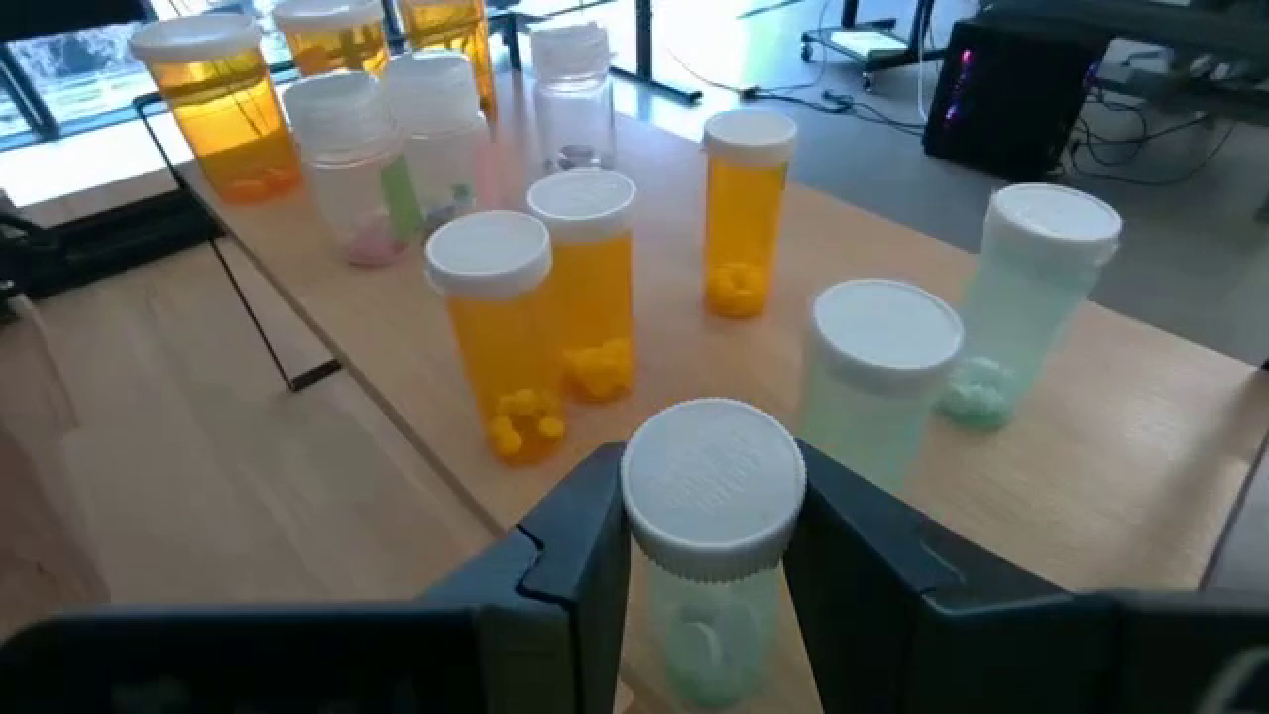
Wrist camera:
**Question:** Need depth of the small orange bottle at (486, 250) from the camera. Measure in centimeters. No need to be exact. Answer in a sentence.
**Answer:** The depth of the small orange bottle at (486, 250) is 13 centimeters.

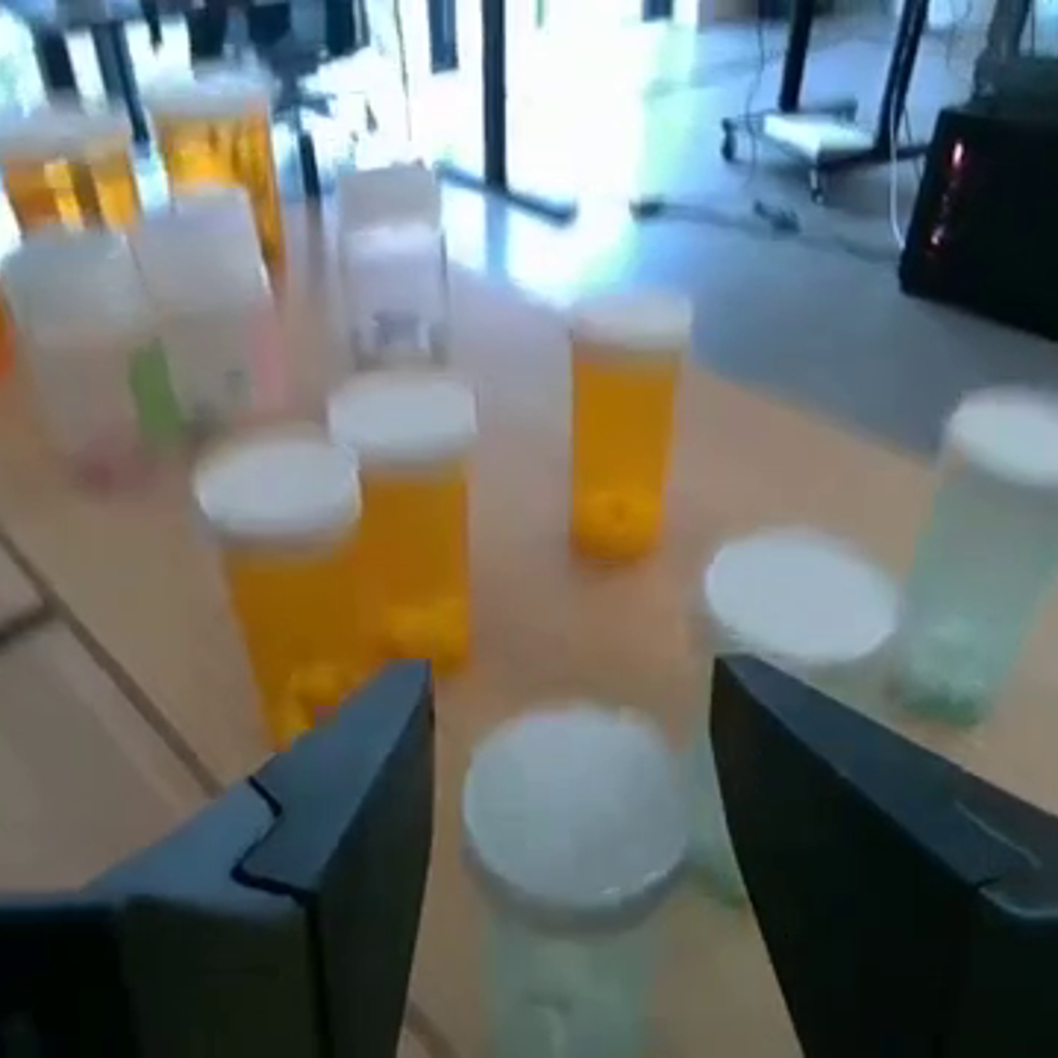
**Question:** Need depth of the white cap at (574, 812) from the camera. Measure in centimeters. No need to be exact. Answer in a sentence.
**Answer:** The depth of the white cap at (574, 812) is 10 centimeters.

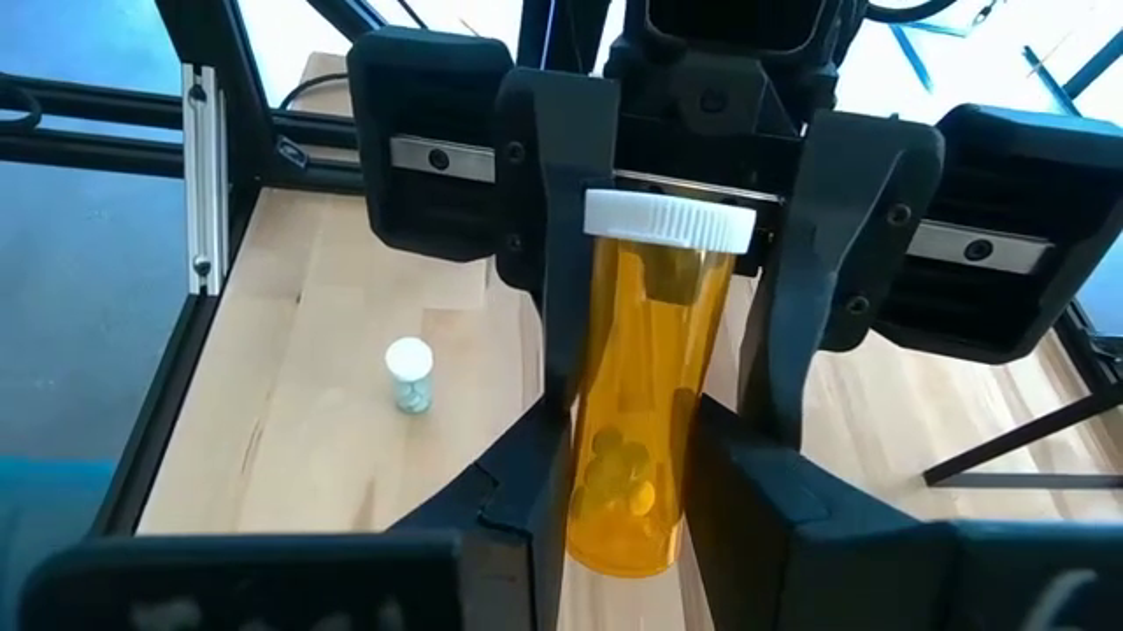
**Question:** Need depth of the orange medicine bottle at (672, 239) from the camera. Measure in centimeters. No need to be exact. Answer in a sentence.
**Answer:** The depth of the orange medicine bottle at (672, 239) is 9 centimeters.

